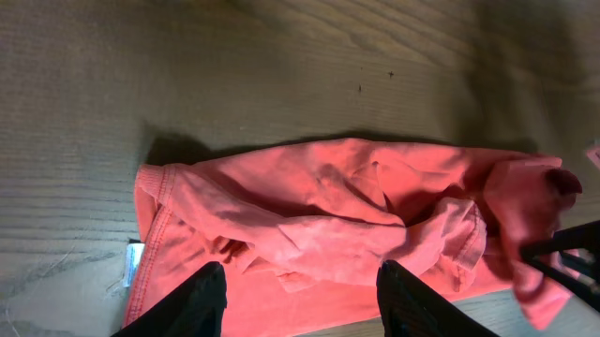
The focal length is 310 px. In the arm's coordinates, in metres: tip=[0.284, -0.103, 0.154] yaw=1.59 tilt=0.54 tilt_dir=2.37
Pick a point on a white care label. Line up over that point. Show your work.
White care label: at (134, 251)
Where the gripper would land: (233, 206)
Gap right in the picture ≈ -0.065 m
Gap up in the picture ≈ -0.040 m
Picture right, in the arm's axes = (cos(yaw), sin(yaw)) = (cos(1.59), sin(1.59)) = (-0.019, 1.000)
Picture up, in the arm's axes = (-sin(yaw), cos(yaw)) = (-1.000, -0.019)
Move = gap right × picture right + gap up × picture up = -0.065 × (-0.019, 1.000) + (-0.040) × (-1.000, -0.019) = (0.041, -0.064) m
Target = tip + move = (0.284, -0.103) + (0.041, -0.064) = (0.325, -0.167) m
Distance to move = √(0.041² + (-0.064)²) = 0.076 m
Already lined up (within 0.02 m)? 0.076 ≥ 0.02, so no
